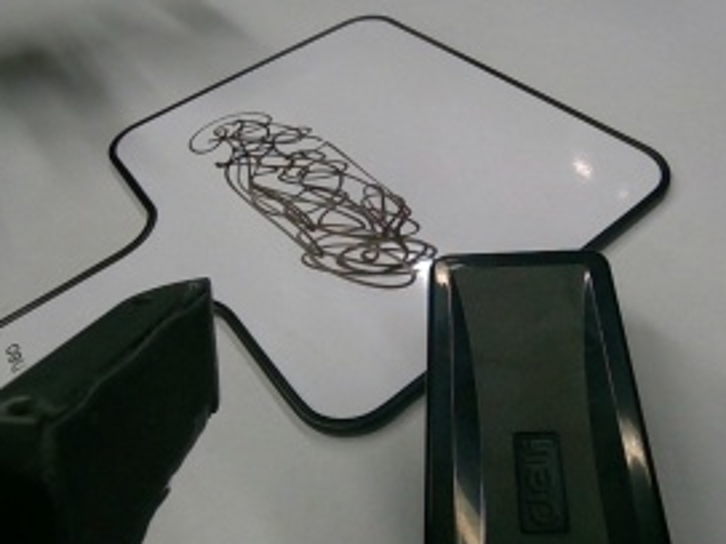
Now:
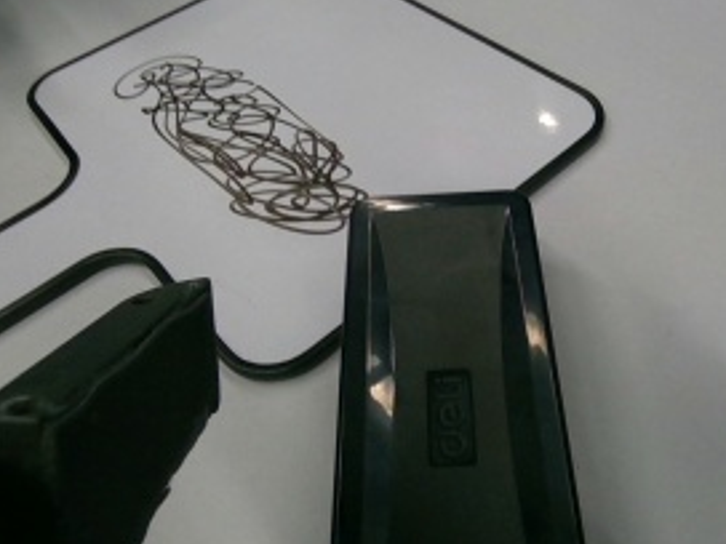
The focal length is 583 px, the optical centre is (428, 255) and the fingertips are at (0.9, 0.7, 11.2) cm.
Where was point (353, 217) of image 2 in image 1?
[433, 274]
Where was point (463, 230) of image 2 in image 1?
[543, 290]
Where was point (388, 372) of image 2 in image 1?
[474, 432]
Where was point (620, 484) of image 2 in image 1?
out of view
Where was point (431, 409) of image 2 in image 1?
[519, 472]
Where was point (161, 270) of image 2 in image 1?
[235, 321]
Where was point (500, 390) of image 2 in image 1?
[589, 454]
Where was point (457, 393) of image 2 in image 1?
[546, 457]
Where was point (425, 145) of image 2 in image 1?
[493, 201]
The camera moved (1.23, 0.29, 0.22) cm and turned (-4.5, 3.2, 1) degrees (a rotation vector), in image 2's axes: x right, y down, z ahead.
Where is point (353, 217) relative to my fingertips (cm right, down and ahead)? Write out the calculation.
Same point in image 1: (433, 274)
Lens distortion: small
Without the rotation = (433, 274) rotated by (4.5, -3.2, -1) degrees = (400, 228)
Disparity in x = 400 − 353 = 47 px
Pixels from centre = 400 − 428 = -28 px
Depth = (focal length × move right − pixels from centre × move ahead) / disparity = (583 × 1.23 − (-28) × 0.22) / 47 = (717.09 − (-6.16)) / 47 = 723.25 / 47 = 15.4 cm
Right of the camera = (x − centre x) × depth / focal length = (353 − 428) × 15.4 / 583 = -2.0 cm
Down from the camera = (y − centre y) × depth / focal length = (217 − 255) × 15.4 / 583 = -1.0 cm
From the fingertips = (right, down, depth) − fingertips = (-2.0, -1.0, 15.4) − (0.9, 0.7, 11.2) = (-2.9, -1.7, 4.2) cm
Between the fingers? no
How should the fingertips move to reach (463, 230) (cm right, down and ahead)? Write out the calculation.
Same point in image 1: (543, 290)
Lens distortion: small
Without the rotation = (543, 290) rotated by (4.5, -3.2, -1) degrees = (510, 242)
Disparity in x = 510 − 463 = 47 px
Pixels from centre = 510 − 428 = 82 px
Depth = (focal length × move right − pixels from centre × move ahead) / disparity = (583 × 1.23 − 82 × 0.22) / 47 = (717.09 − 18.04) / 47 = 699.05 / 47 = 14.9 cm
Right of the camera = (x − centre x) × depth / focal length = (463 − 428) × 14.9 / 583 = 0.9 cm
Down from the camera = (y − centre y) × depth / focal length = (230 − 255) × 14.9 / 583 = -0.6 cm
From the fingertips = (right, down, depth) − fingertips = (0.9, -0.6, 14.9) − (0.9, 0.7, 11.2) = (0.0, -1.3, 3.7) cm
Between the fingers? no
